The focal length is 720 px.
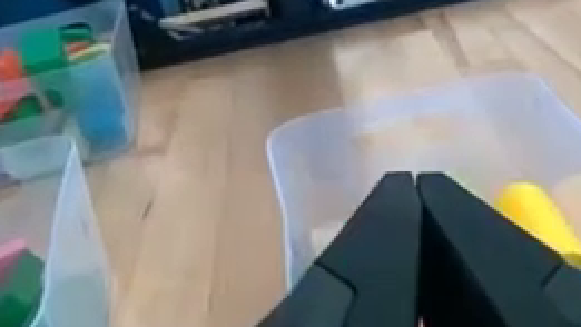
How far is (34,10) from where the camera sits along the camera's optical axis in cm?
76.7

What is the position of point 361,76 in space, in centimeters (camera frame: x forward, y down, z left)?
(62.3, -7.6, -6.2)

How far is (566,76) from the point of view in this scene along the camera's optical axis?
530mm

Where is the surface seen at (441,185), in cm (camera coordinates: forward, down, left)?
(9.8, 0.3, -2.1)

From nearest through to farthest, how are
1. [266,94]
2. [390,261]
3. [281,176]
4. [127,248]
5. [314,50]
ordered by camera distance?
[390,261]
[281,176]
[127,248]
[266,94]
[314,50]

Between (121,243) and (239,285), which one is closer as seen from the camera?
(239,285)

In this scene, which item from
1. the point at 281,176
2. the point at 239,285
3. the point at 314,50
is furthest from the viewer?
the point at 314,50

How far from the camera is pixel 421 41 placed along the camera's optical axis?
663mm

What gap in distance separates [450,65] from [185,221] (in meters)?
0.263

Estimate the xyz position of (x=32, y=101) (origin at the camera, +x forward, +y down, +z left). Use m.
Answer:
(0.566, -0.049, 0.196)

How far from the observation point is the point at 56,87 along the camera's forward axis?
56.6cm

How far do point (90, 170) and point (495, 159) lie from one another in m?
0.332

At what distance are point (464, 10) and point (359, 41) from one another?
0.117 m

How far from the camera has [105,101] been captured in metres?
0.581

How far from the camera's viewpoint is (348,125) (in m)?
0.373

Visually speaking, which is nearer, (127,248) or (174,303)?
(174,303)

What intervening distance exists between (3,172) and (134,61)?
294 millimetres

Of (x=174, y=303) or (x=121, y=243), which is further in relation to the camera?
(x=121, y=243)

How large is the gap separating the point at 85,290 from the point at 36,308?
28 mm

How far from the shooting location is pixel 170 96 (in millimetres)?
686

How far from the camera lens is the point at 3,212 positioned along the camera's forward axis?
1.445 ft

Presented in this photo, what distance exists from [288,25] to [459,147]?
40.9 cm

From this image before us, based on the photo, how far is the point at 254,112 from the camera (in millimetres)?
607
